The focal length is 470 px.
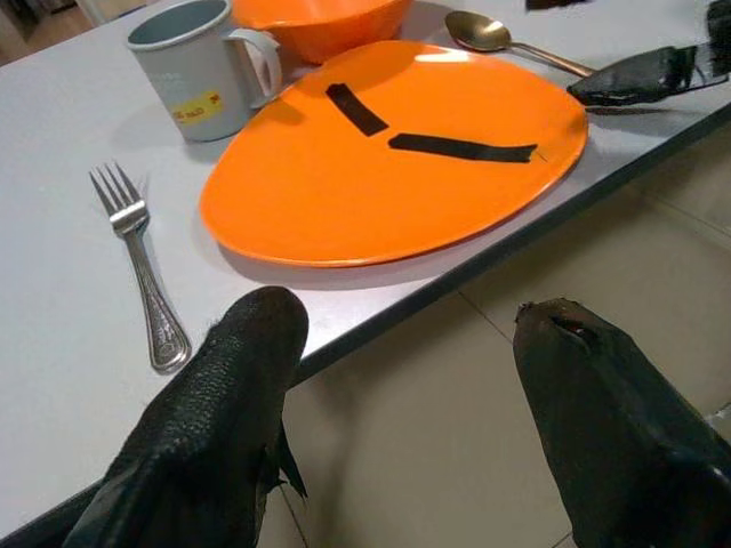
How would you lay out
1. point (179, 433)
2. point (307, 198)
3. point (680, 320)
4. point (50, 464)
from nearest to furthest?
point (179, 433)
point (50, 464)
point (307, 198)
point (680, 320)

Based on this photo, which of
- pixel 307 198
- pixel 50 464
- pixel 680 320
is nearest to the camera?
pixel 50 464

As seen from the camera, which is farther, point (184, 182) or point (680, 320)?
point (680, 320)

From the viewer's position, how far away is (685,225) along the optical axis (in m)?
0.98

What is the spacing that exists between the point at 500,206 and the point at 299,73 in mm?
249

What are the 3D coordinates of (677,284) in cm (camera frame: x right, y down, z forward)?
(60.2, 2.3, 90.3)

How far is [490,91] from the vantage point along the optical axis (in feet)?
1.05

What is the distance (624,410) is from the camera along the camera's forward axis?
62 mm

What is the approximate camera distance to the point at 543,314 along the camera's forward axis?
0.293 feet

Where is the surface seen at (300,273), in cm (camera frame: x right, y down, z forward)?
(-3.8, 0.0, 25.5)

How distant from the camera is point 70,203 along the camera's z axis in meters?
0.35

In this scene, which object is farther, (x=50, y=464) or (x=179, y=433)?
(x=50, y=464)

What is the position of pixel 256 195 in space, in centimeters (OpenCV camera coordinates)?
(-7.3, -5.0, 29.8)

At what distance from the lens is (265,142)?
13.16 inches

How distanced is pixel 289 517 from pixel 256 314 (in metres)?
0.84

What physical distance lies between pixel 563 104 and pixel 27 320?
35.4 cm

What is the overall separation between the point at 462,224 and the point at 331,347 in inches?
3.64

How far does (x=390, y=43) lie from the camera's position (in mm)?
371

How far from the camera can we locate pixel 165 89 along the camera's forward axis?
32.8 cm

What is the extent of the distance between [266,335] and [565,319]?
5.3 centimetres

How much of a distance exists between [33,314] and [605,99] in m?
0.37

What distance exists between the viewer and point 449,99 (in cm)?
32.9
